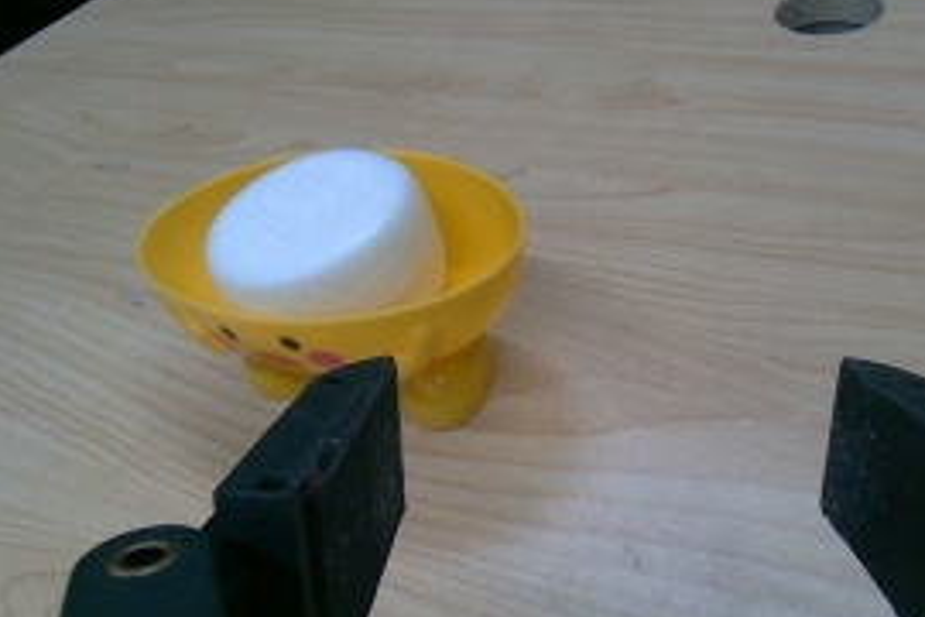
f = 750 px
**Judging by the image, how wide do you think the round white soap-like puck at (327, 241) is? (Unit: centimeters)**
About 6.3 cm.

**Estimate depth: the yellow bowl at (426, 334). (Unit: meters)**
It's 0.191 m away.

